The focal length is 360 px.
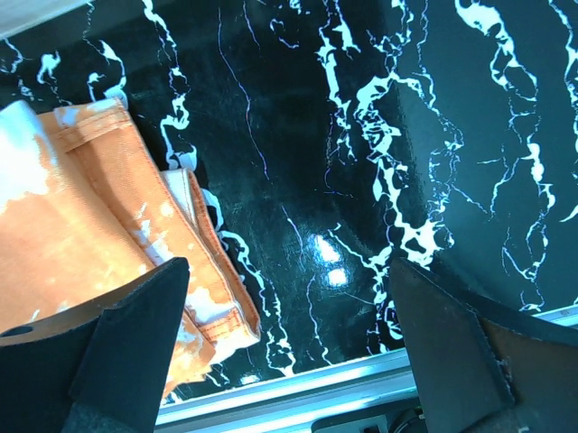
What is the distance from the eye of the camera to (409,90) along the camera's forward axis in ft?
0.78

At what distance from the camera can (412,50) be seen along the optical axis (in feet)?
0.75

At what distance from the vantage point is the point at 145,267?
0.23 m

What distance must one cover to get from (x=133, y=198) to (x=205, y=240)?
2.17 inches

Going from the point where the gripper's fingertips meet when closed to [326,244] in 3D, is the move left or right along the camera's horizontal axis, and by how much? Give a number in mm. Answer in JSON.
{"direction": "right", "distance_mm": 28}

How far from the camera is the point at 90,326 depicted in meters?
0.08

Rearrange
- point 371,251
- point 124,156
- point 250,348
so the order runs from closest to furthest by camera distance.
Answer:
point 124,156 < point 371,251 < point 250,348

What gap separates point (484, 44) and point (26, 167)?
0.28 m

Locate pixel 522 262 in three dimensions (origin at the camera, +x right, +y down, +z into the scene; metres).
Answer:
(0.180, 0.033, 0.275)

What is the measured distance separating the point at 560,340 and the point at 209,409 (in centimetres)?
32.3

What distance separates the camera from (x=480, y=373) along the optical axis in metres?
0.08

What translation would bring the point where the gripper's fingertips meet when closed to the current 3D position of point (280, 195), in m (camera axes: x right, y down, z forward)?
(-0.007, -0.038, 0.110)

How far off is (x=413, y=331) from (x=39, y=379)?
0.11 meters

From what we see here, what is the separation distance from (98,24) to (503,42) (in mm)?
263

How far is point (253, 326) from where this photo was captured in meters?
0.27

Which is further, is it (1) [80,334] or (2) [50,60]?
(2) [50,60]

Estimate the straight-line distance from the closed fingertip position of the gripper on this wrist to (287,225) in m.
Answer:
0.12

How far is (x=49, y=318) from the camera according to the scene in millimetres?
85

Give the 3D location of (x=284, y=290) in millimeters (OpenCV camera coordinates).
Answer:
(-7, 56, 282)

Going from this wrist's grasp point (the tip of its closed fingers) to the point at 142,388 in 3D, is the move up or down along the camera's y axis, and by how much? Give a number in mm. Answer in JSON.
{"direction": "down", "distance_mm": 30}

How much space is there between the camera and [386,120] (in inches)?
9.57

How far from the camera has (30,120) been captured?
7.23 inches

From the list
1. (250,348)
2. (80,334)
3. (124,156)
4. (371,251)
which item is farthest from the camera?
(250,348)

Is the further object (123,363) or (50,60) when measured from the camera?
(50,60)

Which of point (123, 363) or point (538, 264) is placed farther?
point (538, 264)

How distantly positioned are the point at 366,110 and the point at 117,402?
0.22 metres

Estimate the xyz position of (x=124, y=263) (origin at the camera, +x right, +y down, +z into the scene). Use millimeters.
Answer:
(-106, 27, 222)
